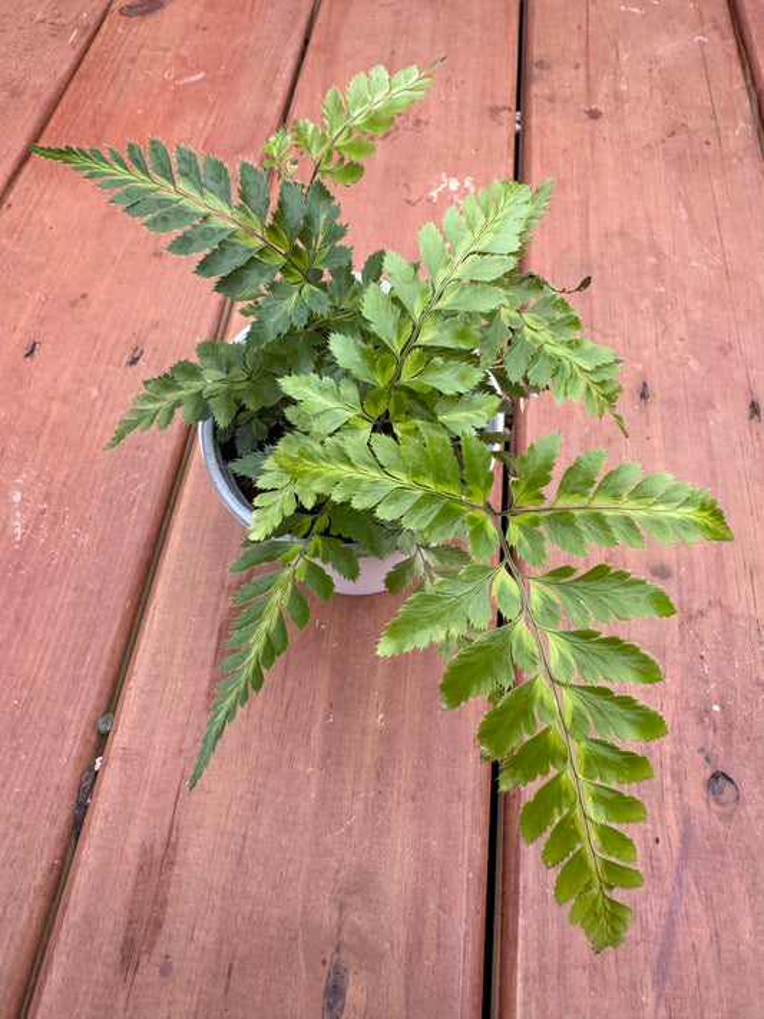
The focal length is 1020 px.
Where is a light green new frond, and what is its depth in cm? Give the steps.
Pixel: (351, 122)
Edges: (283, 174), (439, 60)
Size in the image = sqrt((439 - 283)^2 + (174 - 60)^2) = 193 px
Physical size ≈ 6.4 cm
Depth = focal length * physical size / size in the image = 1020 * 6.4 / 193 = 33.8 cm
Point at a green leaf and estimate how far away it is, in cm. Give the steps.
Pixel: (602, 595)
Edges: (529, 584), (672, 605)
Size in the image = sqrt((672 - 529)^2 + (605 - 584)^2) = 145 px
Physical size ≈ 4.1 cm
Depth = focal length * physical size / size in the image = 1020 * 4.1 / 145 = 28.8 cm
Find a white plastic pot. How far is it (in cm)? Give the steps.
Pixel: (245, 508)
Edges: (199, 442), (383, 576)
Size in the image = sqrt((383 - 199)^2 + (576 - 442)^2) = 228 px
Physical size ≈ 8.3 cm
Depth = focal length * physical size / size in the image = 1020 * 8.3 / 228 = 37.1 cm
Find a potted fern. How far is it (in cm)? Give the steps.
Pixel: (422, 459)
Edges: (250, 165), (629, 917)
Size in the image = sqrt((629 - 250)^2 + (917 - 165)^2) = 842 px
Physical size ≈ 25.6 cm
Depth = focal length * physical size / size in the image = 1020 * 25.6 / 842 = 31.0 cm
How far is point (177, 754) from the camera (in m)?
0.40
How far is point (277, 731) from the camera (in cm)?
40.3
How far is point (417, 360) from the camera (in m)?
0.31
